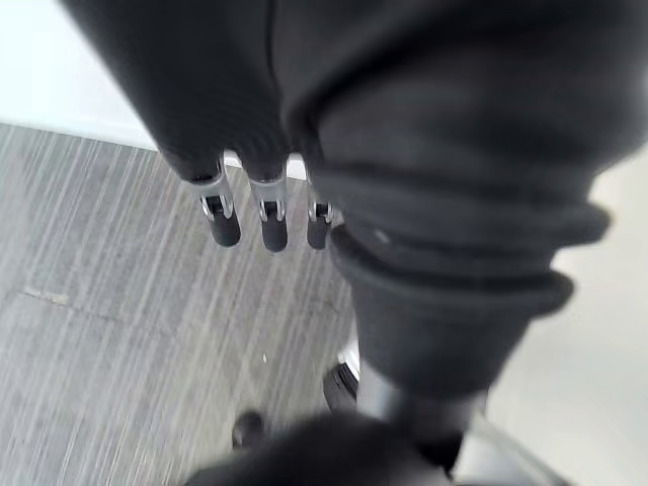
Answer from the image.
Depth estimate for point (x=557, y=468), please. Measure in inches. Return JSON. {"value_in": 15}
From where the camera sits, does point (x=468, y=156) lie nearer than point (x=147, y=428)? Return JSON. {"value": true}
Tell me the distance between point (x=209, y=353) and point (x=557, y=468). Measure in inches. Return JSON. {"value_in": 22}
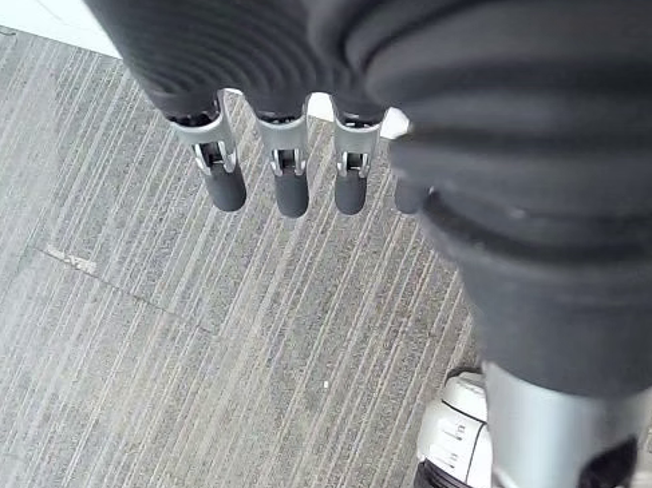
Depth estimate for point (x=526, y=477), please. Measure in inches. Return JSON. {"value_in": 4}
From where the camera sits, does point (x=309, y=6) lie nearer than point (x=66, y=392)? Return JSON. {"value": true}
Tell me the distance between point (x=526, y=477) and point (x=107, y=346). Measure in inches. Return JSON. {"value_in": 27}
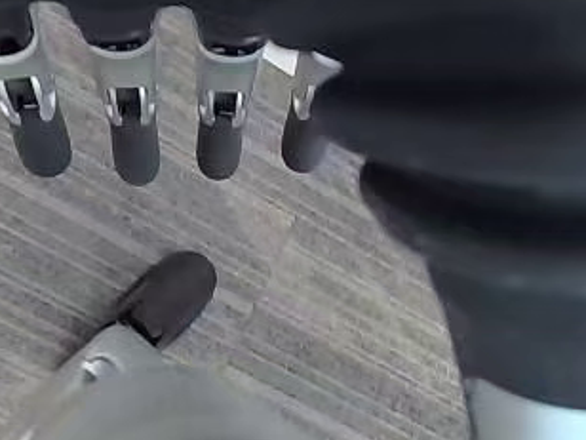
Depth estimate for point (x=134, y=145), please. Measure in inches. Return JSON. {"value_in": 8}
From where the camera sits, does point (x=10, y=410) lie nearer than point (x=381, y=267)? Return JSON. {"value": true}
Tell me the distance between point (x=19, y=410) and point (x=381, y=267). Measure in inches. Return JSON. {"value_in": 16}
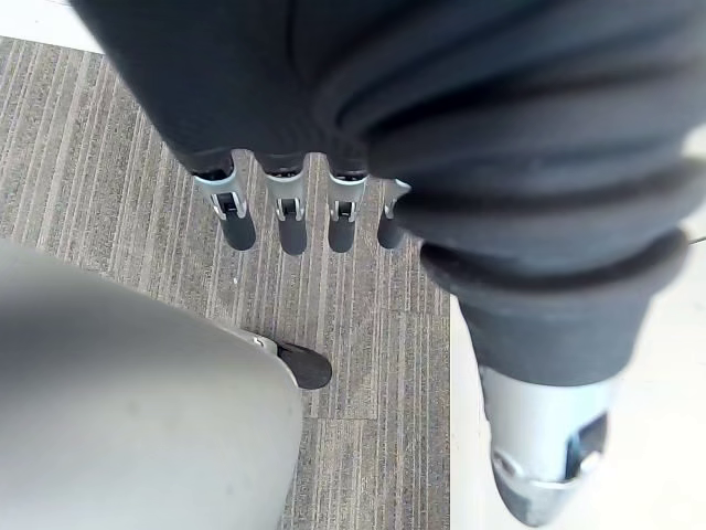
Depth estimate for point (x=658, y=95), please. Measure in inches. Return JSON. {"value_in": 2}
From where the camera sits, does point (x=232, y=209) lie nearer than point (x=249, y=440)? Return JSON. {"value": false}
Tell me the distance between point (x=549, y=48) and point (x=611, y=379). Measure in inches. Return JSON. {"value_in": 3}
